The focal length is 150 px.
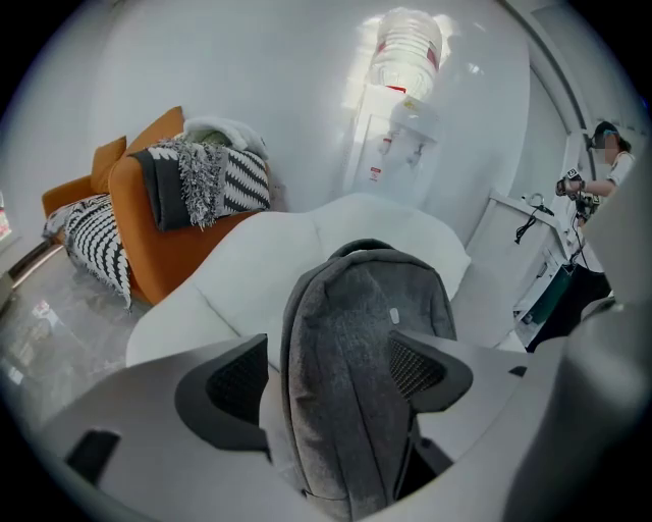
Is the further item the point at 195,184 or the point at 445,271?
the point at 445,271

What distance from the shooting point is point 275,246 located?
24.8cm

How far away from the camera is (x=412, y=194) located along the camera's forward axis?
1.545ft

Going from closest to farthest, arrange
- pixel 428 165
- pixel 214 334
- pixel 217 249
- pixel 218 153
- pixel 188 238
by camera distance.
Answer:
pixel 214 334, pixel 217 249, pixel 188 238, pixel 218 153, pixel 428 165

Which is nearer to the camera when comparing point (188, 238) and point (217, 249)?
point (217, 249)

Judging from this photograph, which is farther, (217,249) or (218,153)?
(218,153)

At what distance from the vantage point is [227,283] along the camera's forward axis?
195 mm

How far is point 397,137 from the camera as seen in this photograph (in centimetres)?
37.6

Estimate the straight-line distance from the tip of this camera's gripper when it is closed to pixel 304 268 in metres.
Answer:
0.163

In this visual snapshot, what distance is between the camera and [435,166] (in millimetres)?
411

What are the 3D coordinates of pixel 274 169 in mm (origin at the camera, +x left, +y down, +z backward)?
(263, -442, -675)

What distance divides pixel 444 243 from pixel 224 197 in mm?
575

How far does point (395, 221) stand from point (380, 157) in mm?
240

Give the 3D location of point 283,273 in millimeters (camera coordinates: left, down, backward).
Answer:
(69, 23, -235)

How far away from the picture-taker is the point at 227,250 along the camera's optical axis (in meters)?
0.215

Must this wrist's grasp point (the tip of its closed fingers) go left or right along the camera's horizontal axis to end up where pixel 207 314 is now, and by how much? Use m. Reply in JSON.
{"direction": "left", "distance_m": 0.168}

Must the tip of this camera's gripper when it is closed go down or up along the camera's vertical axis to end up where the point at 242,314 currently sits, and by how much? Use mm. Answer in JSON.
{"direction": "down", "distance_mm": 22}

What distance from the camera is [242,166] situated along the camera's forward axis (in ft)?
1.264

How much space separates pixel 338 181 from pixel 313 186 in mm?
128

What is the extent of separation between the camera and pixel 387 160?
423 mm

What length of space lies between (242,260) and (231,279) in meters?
0.034

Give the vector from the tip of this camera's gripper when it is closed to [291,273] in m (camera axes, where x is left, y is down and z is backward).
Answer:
(0.066, -0.030, -0.133)

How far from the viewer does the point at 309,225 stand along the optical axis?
0.309 metres

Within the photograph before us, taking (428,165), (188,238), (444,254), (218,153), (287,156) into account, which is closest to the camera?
(188,238)

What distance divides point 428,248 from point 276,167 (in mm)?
732

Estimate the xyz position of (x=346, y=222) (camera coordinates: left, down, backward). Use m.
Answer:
(-0.041, -0.079, -0.326)

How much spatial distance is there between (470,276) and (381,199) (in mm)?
337
